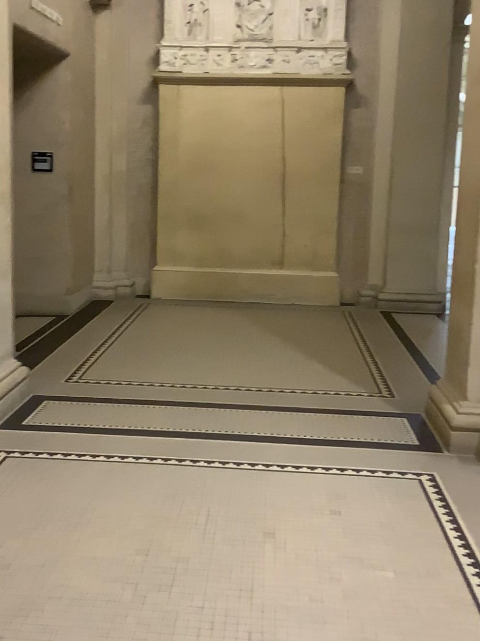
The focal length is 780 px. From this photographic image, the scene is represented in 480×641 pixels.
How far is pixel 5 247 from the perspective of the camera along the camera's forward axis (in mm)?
4783

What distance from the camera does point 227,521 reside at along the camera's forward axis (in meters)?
3.60

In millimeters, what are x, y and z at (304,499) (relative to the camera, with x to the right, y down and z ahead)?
(312, 867, 3869)

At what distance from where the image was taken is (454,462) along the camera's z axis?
4.43 metres

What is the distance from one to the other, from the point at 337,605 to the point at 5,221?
3035 mm

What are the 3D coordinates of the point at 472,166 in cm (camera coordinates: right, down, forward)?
(131, -87, 436)

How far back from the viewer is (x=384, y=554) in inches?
132

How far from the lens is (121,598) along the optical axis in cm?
295

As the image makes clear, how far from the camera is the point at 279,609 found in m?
2.93

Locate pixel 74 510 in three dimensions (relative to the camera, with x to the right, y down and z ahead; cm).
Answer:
(-76, 87, 363)

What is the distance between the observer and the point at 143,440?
4.53 metres

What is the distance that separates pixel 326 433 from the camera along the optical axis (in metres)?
4.81

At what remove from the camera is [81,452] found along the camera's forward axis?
433 centimetres
